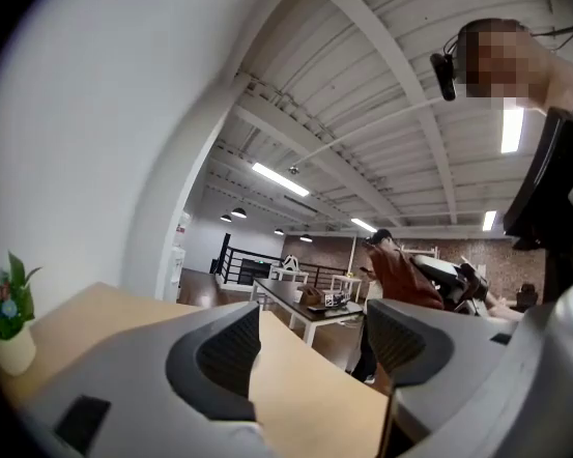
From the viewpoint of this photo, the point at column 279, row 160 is 2.8 meters away.
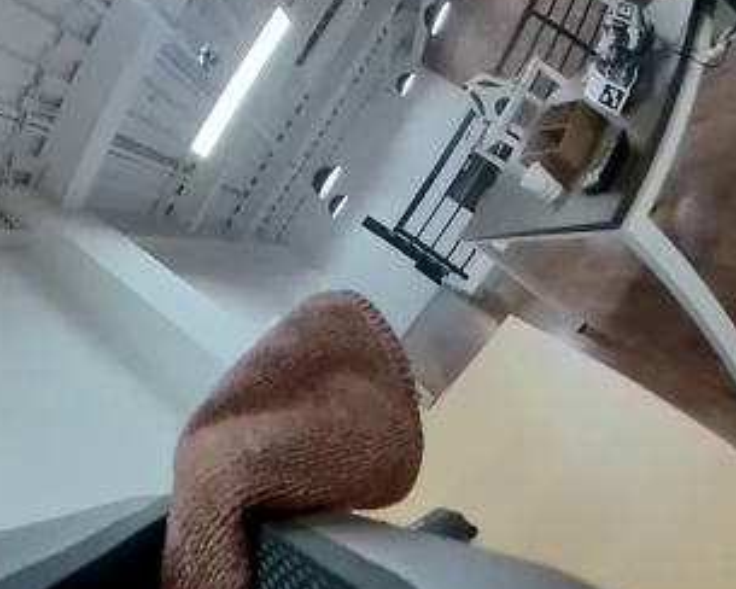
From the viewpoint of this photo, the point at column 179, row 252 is 2.6 meters away.
